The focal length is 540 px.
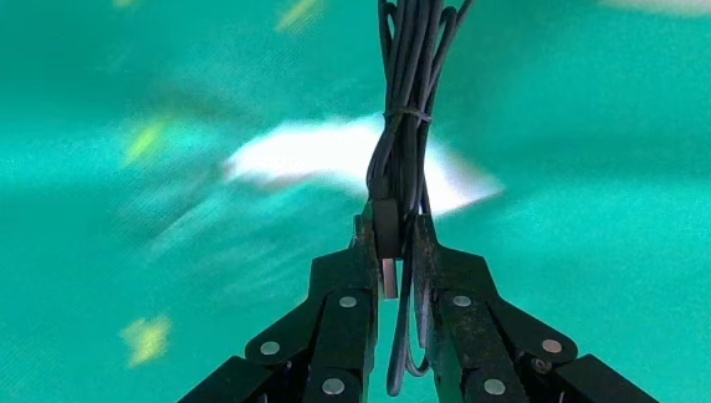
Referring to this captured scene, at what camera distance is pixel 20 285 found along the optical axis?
0.661ft

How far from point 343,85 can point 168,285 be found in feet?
0.372

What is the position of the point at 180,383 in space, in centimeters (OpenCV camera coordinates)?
(-6.9, 7.2, 21.1)

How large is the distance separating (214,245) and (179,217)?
0.060 ft

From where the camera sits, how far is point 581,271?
25.2cm

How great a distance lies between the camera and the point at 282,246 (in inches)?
8.94

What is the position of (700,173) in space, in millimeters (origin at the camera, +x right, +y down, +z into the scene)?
(175, -14, 274)

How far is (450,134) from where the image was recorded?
249 mm

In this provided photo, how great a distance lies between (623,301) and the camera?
0.254 meters

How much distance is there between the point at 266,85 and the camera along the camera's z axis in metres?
0.237

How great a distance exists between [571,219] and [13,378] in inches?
9.57

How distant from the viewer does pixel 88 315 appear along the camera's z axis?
0.207 m

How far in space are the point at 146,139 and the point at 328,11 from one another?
0.098 metres

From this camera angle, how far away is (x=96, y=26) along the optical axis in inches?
8.86

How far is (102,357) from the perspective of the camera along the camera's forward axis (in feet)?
0.676

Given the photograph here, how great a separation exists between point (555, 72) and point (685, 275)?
0.119 m

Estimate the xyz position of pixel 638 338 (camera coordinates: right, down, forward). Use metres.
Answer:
(0.134, 0.065, 0.252)

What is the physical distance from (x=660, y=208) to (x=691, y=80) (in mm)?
71
